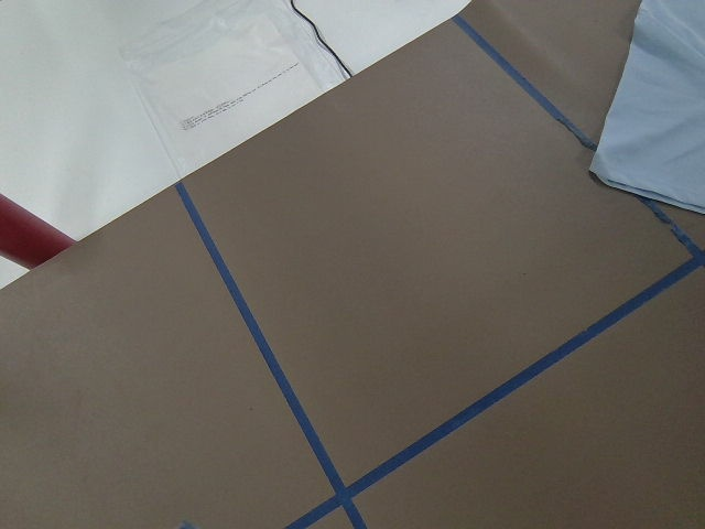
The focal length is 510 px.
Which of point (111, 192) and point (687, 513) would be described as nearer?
point (687, 513)

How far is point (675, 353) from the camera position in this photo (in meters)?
0.458

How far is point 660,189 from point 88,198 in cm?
74.3

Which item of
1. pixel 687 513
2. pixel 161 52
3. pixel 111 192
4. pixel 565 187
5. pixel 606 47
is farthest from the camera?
pixel 161 52

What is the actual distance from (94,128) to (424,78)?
1.740 feet

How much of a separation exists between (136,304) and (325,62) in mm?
463

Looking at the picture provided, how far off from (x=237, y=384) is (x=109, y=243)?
0.239 meters

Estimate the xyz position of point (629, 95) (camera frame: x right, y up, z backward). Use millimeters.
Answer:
(303, 189, -561)

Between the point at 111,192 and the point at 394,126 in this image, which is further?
the point at 111,192

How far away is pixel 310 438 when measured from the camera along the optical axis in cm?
48.3

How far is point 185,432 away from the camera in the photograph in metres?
0.504

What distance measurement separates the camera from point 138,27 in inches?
34.36

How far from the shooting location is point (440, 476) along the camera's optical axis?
0.453 m

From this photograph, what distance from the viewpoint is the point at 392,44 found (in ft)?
2.559

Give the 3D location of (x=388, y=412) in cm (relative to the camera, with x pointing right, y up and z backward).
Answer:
(3.3, -13.6, -48.0)

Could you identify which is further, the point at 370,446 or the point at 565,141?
the point at 565,141

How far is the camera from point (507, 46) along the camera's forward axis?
61.1cm

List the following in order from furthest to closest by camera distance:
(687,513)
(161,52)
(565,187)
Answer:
(161,52) > (565,187) > (687,513)

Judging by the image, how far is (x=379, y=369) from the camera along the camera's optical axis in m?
0.496

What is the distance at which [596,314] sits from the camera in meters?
0.482

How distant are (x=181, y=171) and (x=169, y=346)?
31.3cm

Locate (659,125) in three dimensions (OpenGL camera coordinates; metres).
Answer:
(0.325, 0.151, -0.542)

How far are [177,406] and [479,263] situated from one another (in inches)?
13.22
